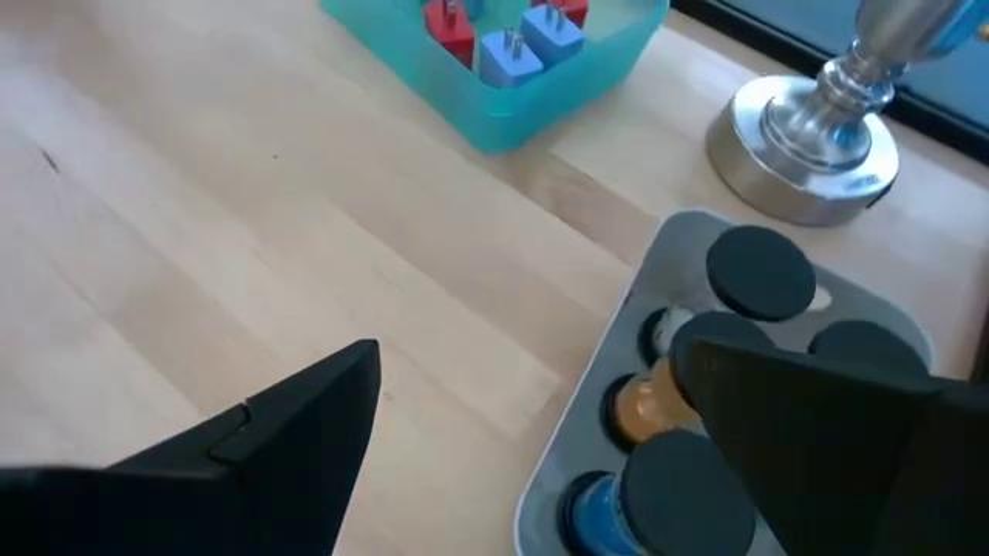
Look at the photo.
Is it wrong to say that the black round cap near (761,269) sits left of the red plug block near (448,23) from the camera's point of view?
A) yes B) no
A) yes
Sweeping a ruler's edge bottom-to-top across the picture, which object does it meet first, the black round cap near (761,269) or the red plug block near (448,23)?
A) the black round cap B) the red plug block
A) the black round cap
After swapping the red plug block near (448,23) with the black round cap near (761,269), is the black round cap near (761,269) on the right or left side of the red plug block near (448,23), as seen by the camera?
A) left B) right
A) left
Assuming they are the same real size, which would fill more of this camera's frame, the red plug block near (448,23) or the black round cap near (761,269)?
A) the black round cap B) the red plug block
A) the black round cap
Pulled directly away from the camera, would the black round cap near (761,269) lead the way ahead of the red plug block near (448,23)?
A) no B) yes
A) no
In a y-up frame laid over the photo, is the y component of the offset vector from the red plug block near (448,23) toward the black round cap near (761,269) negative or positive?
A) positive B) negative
B) negative
